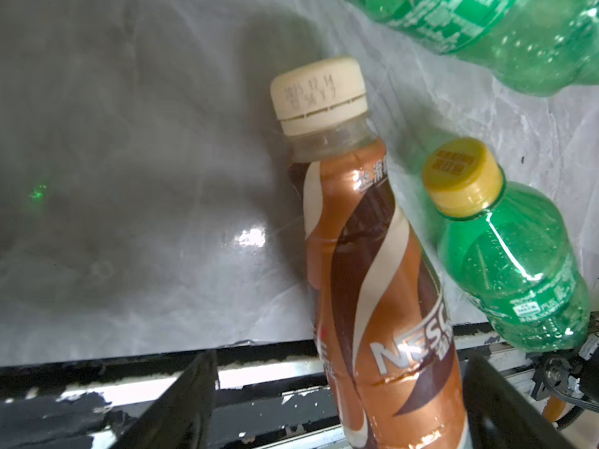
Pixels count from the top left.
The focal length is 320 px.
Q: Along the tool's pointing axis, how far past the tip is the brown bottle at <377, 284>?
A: 1.6cm
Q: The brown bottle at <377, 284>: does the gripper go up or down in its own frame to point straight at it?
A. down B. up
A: B.
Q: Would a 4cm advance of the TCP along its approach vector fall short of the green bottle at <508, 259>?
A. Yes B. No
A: A.
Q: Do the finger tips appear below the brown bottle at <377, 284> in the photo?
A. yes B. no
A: A.
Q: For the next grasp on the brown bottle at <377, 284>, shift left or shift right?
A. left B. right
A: B.
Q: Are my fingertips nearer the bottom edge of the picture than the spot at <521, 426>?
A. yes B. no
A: B.
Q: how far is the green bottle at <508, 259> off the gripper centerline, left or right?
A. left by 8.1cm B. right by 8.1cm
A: B.
